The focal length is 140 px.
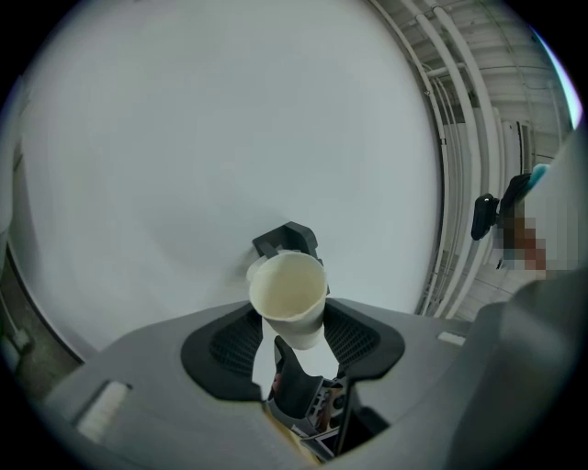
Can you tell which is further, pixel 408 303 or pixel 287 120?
pixel 408 303

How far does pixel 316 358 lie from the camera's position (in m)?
0.541

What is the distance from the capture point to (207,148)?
0.686 ft

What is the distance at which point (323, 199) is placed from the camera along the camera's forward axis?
344mm

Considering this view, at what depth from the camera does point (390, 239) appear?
0.562 m

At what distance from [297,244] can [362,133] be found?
0.409m

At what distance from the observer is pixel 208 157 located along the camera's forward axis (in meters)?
0.215

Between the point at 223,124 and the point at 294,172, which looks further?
the point at 294,172

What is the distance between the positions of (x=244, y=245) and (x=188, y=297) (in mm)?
177

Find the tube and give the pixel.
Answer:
[287, 296]

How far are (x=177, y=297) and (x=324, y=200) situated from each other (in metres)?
0.418

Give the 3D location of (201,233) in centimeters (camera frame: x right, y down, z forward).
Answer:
(-17.2, -0.2, 24.1)

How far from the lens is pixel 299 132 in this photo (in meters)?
0.276

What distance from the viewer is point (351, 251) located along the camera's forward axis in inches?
17.49

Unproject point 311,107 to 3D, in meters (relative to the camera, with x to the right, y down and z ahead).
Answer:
(0.052, -0.314, 0.271)

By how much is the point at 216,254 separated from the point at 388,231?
0.638m

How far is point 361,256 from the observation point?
48.0cm

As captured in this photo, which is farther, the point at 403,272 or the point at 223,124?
the point at 403,272
